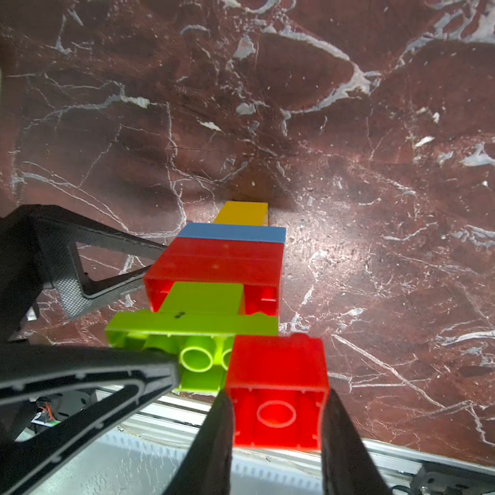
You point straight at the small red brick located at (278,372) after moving 0.0 cm to the right and 1.4 cm up.
